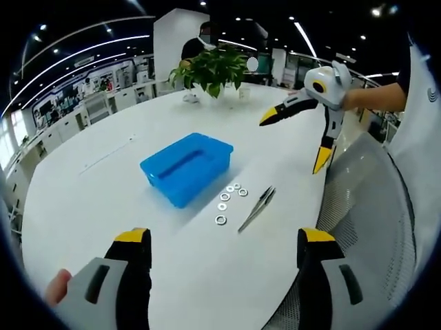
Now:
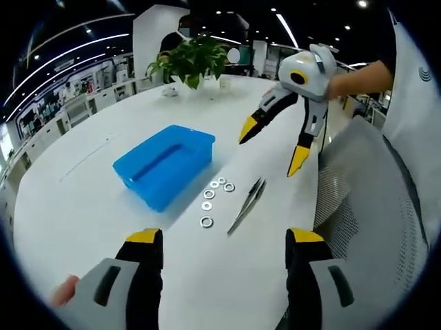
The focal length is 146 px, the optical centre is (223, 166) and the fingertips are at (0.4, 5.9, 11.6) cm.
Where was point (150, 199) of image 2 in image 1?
[173, 196]
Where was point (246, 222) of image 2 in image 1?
[255, 223]
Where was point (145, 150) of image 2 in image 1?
[170, 153]
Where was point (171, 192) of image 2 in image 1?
[192, 192]
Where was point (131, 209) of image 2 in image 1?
[154, 205]
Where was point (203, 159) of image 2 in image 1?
[221, 166]
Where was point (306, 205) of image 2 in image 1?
[309, 215]
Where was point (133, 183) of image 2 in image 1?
[158, 182]
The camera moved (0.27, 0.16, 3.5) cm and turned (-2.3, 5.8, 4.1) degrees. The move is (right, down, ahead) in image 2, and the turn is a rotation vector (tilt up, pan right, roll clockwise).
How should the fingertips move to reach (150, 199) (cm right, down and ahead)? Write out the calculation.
Same point in image 1: (173, 196)
Lens distortion: too large to triangulate
Depth ≈ 17.1 cm
Right of the camera ≈ -9.5 cm
Down from the camera ≈ 4.3 cm
From the fingertips = (right, down, depth) - fingertips = (-9.5, 4.3, 17.1) - (0.4, 5.9, 11.6) = (-9.9, -1.6, 5.5) cm
Between the fingers? no
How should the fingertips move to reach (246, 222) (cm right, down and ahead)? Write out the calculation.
Same point in image 1: (255, 223)
Lens distortion: small
Corrected for the turn = (255, 223) rotated by (2.3, -5.8, -4.1) degrees = (243, 214)
Shift in y = 214 - 222 = -8 px, too small to triangulate
Depth ≈ 19.9 cm
Right of the camera ≈ 3.3 cm
Down from the camera ≈ 8.1 cm
From the fingertips = (right, down, depth) - fingertips = (3.3, 8.1, 19.9) - (0.4, 5.9, 11.6) = (2.9, 2.2, 8.3) cm
Between the fingers? no
